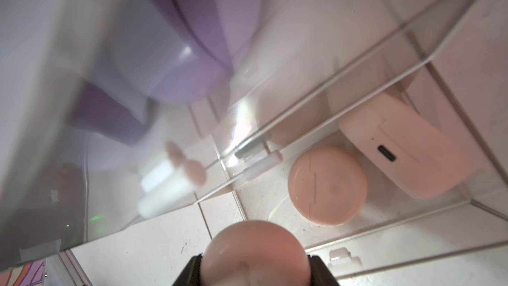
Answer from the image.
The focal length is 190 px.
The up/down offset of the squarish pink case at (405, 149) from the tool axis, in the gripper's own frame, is 5.4 centimetres up.
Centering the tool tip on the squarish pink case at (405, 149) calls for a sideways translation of 6.5 centimetres right.
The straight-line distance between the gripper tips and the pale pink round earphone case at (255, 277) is 2.1 centimetres.
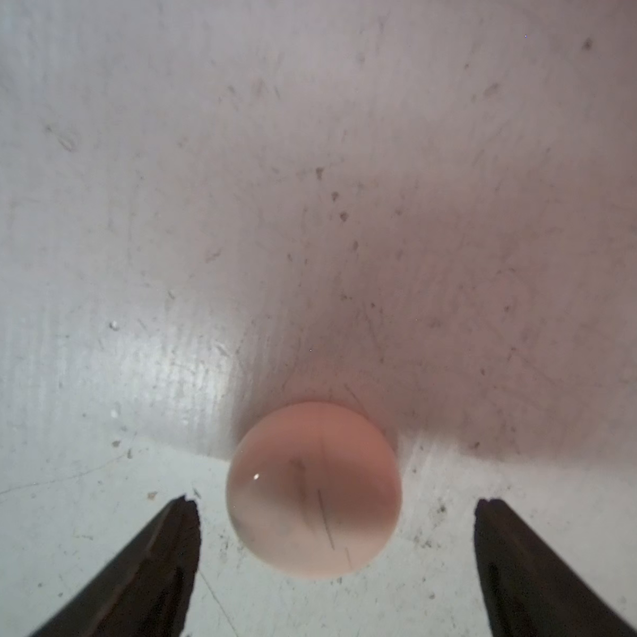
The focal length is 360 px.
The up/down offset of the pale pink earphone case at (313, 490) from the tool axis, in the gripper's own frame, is 0.9 centimetres up.
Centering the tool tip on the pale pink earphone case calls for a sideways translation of 0.9 centimetres left.
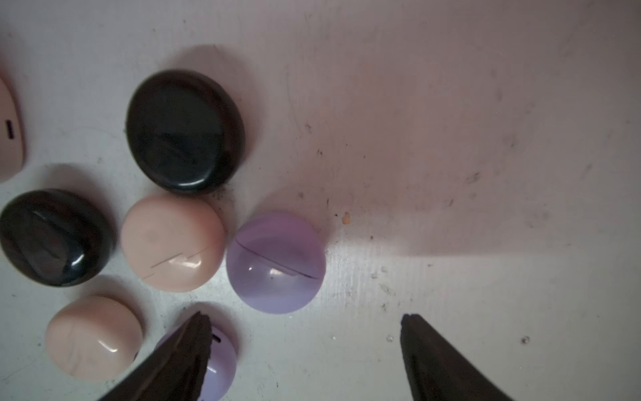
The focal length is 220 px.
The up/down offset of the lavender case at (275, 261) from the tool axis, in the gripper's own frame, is 1.9 centimetres up.
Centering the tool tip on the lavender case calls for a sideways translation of 1.7 centimetres left.
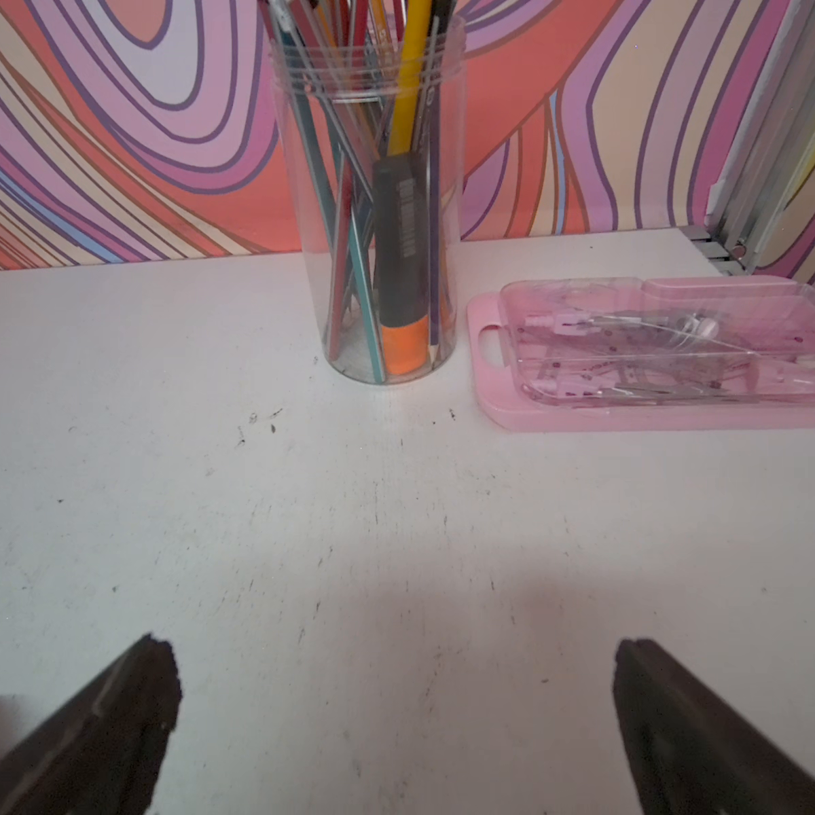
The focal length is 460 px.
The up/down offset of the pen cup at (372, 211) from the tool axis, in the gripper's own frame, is 6.8 centimetres up.
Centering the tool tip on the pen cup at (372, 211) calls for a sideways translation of 1.8 centimetres left.
